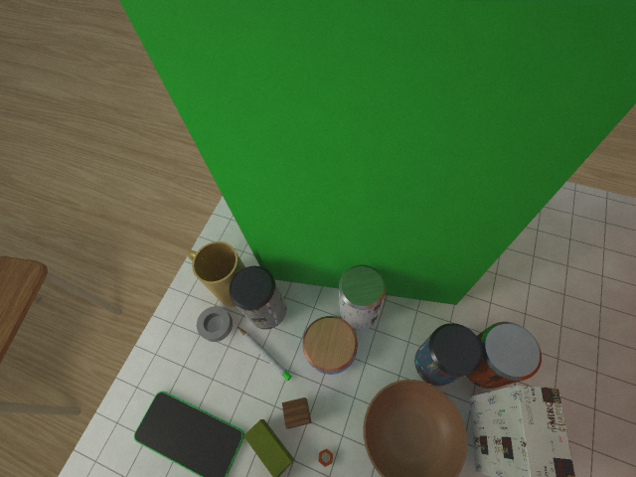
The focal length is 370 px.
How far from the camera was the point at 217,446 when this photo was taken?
21.09 inches

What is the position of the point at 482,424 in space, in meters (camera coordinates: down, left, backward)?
(0.247, -0.218, -0.491)

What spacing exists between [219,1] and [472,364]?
0.45 m

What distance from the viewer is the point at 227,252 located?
1.968ft

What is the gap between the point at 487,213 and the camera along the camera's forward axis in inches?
14.44

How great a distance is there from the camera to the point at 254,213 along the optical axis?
1.472 ft

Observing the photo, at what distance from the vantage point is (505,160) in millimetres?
298

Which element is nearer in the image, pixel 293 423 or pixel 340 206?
pixel 340 206

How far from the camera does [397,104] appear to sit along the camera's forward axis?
267 mm

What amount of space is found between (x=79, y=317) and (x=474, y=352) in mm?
1609

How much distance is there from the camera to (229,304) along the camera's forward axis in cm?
63.0

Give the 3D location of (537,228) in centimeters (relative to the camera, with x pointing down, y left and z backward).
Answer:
(-1.9, -39.6, -66.9)

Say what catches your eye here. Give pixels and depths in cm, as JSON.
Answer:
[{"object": "bowl", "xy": [414, 431], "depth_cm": 53.1}, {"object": "phone", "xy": [189, 436], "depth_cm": 54.4}, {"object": "can", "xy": [330, 345], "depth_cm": 56.4}]

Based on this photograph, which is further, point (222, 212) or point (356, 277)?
point (222, 212)

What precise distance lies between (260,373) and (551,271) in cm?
51.3

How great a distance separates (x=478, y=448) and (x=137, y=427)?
0.49 meters

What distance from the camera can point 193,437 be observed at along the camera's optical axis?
54.3 cm

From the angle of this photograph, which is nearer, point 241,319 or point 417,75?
point 417,75
